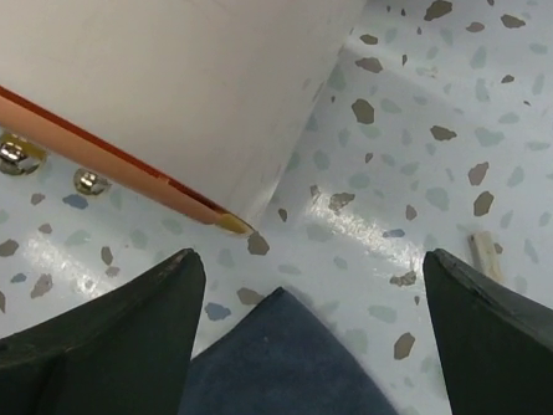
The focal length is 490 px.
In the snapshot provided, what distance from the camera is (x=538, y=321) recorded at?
8.7 cm

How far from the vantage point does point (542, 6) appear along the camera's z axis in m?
0.364

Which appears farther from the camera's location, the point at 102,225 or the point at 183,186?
the point at 102,225

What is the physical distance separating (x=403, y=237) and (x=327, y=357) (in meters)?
0.101

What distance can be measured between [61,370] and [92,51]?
9.5cm

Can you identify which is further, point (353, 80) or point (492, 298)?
point (353, 80)

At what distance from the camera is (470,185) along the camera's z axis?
35.3 centimetres

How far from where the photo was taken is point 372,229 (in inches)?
14.01

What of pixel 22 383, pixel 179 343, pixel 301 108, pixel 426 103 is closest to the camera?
pixel 22 383

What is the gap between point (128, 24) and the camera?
143mm

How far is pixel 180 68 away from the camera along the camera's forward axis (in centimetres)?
15.4

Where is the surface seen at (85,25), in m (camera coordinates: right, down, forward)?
(-0.052, -0.050, 0.136)

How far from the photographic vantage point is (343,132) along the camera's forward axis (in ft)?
1.202

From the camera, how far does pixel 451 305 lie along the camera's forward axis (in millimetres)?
122

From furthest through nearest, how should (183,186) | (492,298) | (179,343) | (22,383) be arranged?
(183,186)
(179,343)
(492,298)
(22,383)

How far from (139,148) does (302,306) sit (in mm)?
219

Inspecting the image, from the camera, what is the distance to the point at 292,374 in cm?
33.7

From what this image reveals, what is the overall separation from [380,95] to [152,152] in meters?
0.255

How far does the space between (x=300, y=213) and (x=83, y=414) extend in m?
0.288

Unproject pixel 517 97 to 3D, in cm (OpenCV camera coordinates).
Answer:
(18.4, -8.4, 35.7)

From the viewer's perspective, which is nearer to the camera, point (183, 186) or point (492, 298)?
point (492, 298)

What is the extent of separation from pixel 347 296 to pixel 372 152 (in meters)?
0.108

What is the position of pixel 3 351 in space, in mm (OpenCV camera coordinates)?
(-42, 22, 79)
